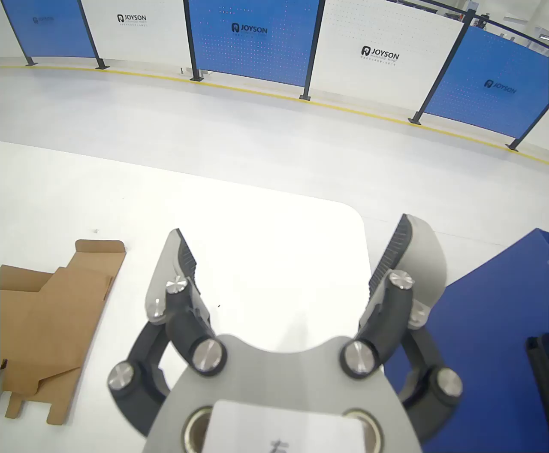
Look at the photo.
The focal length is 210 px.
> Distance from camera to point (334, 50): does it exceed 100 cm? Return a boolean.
True
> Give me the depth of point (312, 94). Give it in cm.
Looks like 269.7 cm.
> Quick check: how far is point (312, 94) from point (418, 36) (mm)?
Looks like 1246 mm.
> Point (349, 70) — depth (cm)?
Estimated at 241.0 cm.
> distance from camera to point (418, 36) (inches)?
Somewhere near 79.5 in.
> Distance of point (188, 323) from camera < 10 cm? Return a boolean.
True
